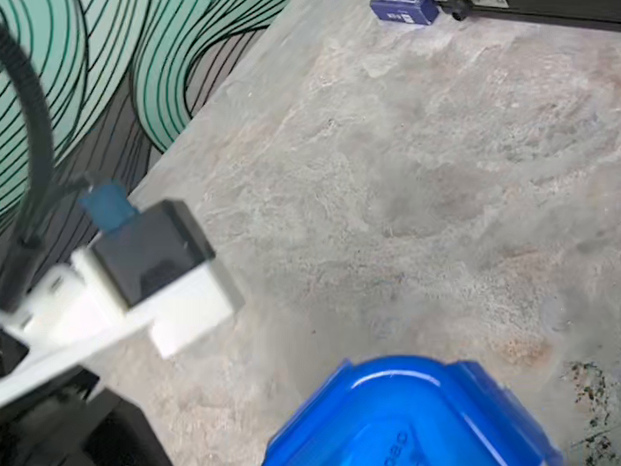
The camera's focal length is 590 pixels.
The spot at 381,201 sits 41.9 cm from the camera.
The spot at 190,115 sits 69.1 cm from the camera.
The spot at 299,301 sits 42.1 cm from the camera.
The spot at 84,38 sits 61.3 cm from the camera.
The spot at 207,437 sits 41.0 cm from the camera.
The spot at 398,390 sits 16.2 cm from the camera.
